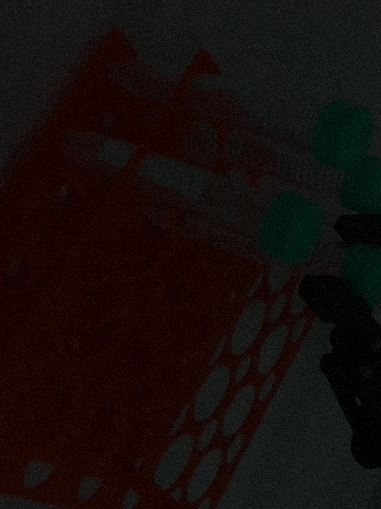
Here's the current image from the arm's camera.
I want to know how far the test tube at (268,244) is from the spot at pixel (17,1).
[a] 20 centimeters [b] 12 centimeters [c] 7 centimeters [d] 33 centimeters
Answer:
[b] 12 centimeters
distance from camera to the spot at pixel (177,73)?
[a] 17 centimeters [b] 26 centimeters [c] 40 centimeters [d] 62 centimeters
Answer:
[b] 26 centimeters
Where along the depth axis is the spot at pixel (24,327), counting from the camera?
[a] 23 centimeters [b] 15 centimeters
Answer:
[a] 23 centimeters
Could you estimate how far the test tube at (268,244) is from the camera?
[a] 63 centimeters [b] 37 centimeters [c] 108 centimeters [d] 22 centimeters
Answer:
[d] 22 centimeters
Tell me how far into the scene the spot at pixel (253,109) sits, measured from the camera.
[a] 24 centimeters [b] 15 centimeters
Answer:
[a] 24 centimeters
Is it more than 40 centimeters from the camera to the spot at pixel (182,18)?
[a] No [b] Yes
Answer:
[a] No
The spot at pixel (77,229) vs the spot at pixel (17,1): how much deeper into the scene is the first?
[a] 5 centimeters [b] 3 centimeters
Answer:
[a] 5 centimeters
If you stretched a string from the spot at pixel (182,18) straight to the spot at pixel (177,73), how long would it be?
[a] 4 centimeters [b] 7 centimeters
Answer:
[b] 7 centimeters
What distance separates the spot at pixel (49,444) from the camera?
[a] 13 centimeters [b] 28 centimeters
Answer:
[b] 28 centimeters
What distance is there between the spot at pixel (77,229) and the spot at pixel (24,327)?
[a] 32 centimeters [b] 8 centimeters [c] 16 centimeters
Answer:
[b] 8 centimeters
